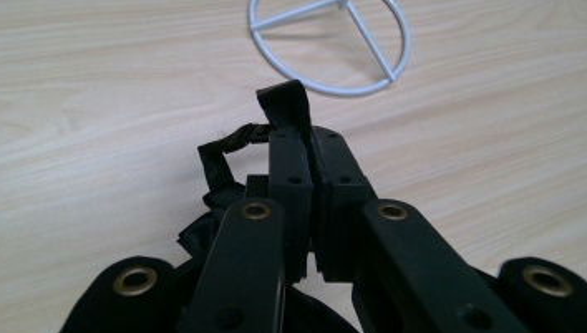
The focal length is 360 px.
Operator: what's the real distance the strap at (284, 108) to the surface at (140, 30)
In inches, please. Roughly is fine.
Robot: 7 in
Operator: Say the depth of the surface at (388, 86). In inches, please. Roughly is fine.
Robot: 11 in
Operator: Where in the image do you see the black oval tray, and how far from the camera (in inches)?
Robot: I'd need a view that shows the black oval tray, and this one doesn't.
Operator: For the log: distance between the surface at (164, 139) and the surface at (174, 55), in inches? Roughly is fine.
Robot: 3 in
